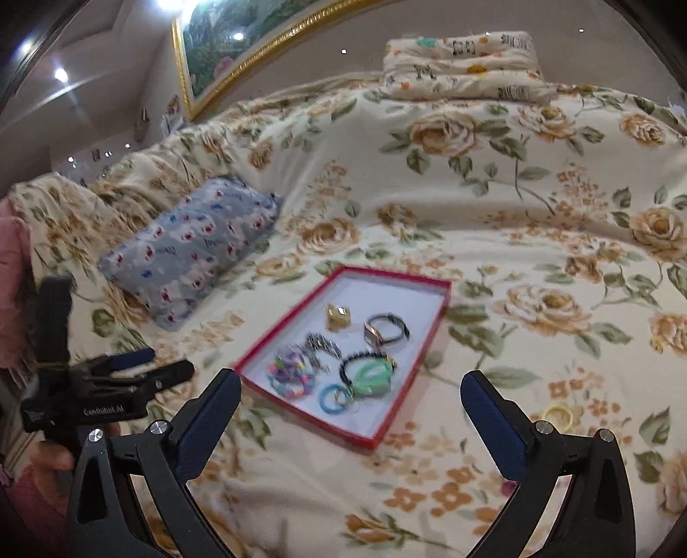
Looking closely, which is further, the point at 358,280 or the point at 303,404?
the point at 358,280

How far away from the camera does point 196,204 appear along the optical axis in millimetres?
672

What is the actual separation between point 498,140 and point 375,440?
613 millimetres

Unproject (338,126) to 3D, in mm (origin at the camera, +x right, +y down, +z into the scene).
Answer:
(-25, -451, 607)

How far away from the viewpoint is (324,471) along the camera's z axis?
8.49 inches

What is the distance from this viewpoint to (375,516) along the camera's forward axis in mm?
162

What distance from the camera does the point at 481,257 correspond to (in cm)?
45.9

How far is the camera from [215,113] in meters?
1.13

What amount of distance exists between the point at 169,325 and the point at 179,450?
2.134 feet

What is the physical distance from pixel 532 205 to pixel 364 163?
0.42 m

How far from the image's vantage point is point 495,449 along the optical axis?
0.07m

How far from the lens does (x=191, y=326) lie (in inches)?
21.80

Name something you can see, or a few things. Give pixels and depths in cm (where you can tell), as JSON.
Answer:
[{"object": "watch-like band", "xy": [387, 331]}, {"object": "folded quilt", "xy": [464, 69]}, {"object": "blue bear-print pillow", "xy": [193, 249], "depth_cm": 62.3}, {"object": "green hair tie", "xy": [374, 378]}, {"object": "yellow band", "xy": [558, 416]}, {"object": "shallow red box", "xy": [275, 339], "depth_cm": 38.7}]

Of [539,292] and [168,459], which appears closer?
[168,459]

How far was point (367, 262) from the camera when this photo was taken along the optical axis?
22.88 inches

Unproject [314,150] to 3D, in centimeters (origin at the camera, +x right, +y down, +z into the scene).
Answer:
(-9.9, -41.6, 67.9)

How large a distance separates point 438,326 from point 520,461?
31.6 centimetres

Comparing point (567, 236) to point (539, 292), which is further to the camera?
point (567, 236)
